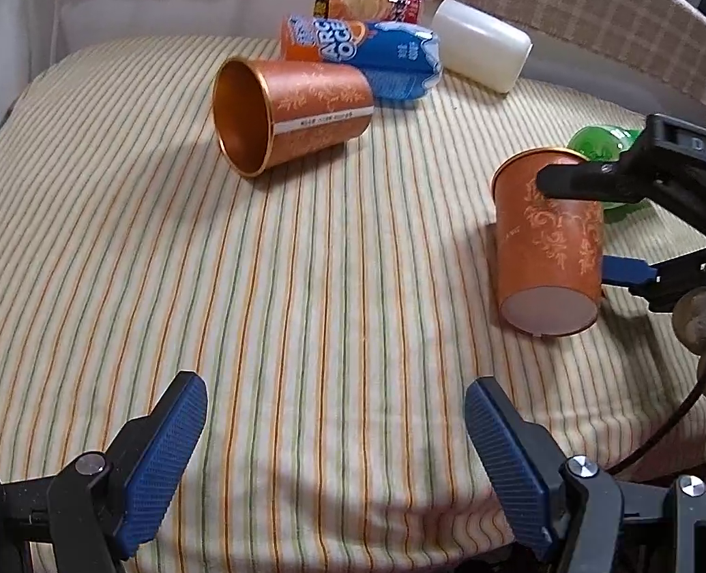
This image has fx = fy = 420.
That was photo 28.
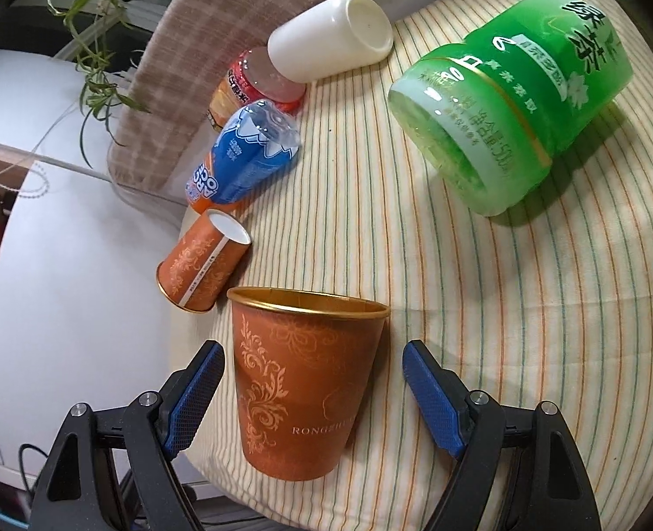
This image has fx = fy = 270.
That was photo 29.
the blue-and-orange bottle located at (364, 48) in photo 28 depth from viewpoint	0.27 m
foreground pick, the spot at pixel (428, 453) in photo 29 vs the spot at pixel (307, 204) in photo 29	the spot at pixel (428, 453) in photo 29
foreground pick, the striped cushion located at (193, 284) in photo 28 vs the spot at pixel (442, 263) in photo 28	the striped cushion located at (193, 284) in photo 28
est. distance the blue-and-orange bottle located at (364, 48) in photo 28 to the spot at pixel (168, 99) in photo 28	0.15 m
